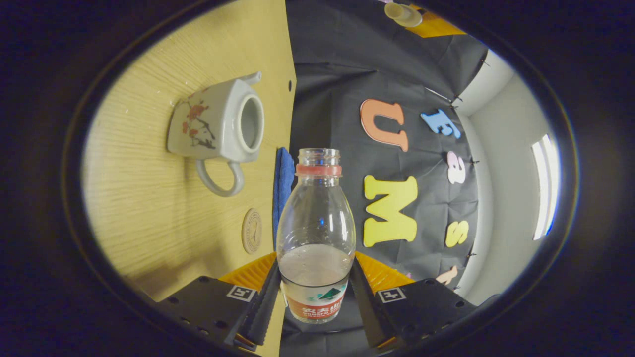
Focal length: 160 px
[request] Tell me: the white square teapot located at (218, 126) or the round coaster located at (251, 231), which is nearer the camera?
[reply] The white square teapot
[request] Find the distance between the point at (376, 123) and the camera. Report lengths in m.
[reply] Roughly 0.783 metres
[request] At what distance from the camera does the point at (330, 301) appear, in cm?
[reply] Roughly 10.2 centimetres
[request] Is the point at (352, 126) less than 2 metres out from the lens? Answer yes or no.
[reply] Yes
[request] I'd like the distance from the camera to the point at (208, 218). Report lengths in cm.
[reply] Roughly 16.2 centimetres
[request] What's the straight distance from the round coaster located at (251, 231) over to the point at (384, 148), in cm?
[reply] Roughly 73.0 centimetres
